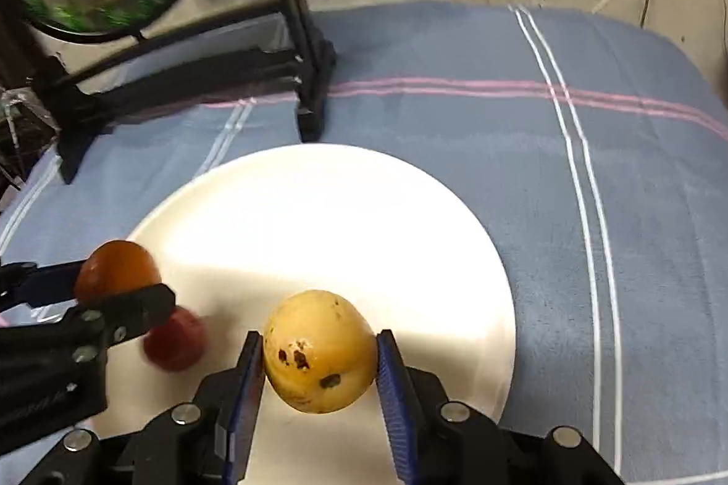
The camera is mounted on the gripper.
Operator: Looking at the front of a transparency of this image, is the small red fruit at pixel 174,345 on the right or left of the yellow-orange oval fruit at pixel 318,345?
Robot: Left
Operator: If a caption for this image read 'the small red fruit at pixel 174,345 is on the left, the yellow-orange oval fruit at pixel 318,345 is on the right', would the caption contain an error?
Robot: No
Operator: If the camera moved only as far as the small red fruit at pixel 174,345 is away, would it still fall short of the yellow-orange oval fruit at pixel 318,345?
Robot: No
